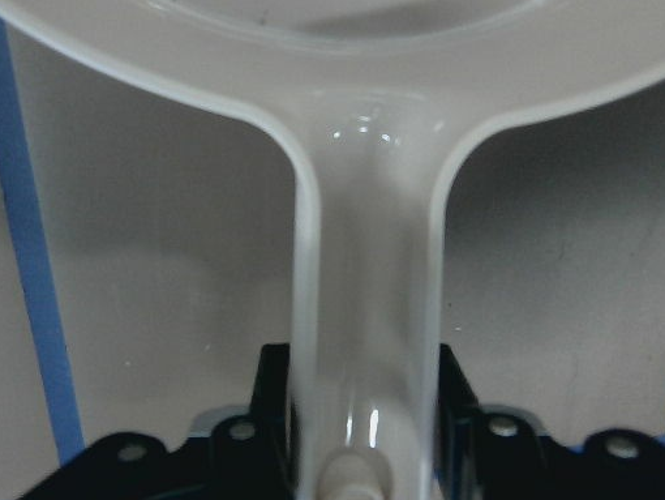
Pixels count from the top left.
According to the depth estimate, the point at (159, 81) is 0.13 meters from the camera.
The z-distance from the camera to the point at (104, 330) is 0.20 meters.
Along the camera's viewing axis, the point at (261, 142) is 0.19 meters out.
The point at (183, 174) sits 0.19 meters from the camera.
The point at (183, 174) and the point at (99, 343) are 0.07 meters apart.
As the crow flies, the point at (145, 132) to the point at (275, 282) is 0.06 meters.
